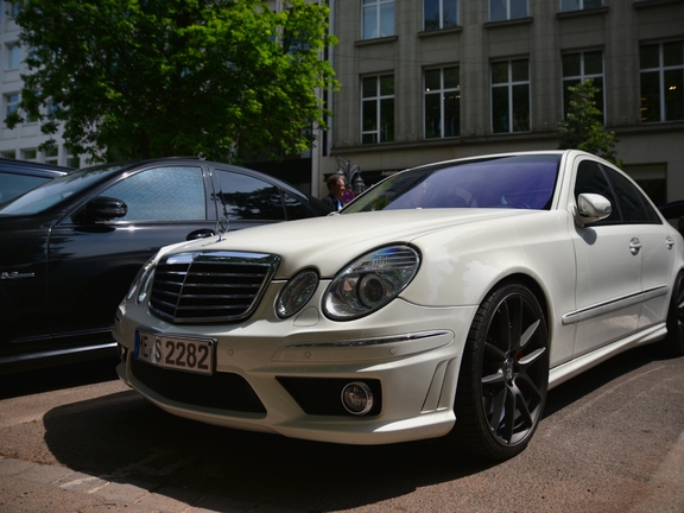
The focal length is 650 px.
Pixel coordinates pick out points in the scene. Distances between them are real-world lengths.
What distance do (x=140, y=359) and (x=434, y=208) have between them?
175 cm

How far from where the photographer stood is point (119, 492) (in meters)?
2.52

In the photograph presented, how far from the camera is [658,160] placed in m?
20.8

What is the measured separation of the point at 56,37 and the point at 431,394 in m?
16.4

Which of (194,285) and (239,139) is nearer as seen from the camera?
(194,285)

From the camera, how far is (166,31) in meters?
16.8

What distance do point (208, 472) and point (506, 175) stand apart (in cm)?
234

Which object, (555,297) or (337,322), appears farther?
(555,297)

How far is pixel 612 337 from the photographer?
383cm

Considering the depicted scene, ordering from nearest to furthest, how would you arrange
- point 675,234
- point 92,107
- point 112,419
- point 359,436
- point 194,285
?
point 359,436 → point 194,285 → point 112,419 → point 675,234 → point 92,107

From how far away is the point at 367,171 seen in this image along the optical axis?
24.4 meters

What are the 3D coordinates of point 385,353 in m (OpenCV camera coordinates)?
(0.16, 0.35, 2.34)

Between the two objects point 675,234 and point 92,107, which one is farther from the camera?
point 92,107

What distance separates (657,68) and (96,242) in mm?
21341

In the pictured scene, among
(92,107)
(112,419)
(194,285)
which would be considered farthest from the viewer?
(92,107)

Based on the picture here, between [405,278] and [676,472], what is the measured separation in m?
1.38

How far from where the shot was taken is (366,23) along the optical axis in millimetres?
25289

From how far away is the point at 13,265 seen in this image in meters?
3.95

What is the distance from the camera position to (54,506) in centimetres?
239

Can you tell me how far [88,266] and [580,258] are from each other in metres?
3.03

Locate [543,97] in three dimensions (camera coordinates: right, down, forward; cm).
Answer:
(684, -538, 2202)

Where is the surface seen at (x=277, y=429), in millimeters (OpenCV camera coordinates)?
(-243, 649, 2444)

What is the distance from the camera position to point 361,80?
25197 millimetres
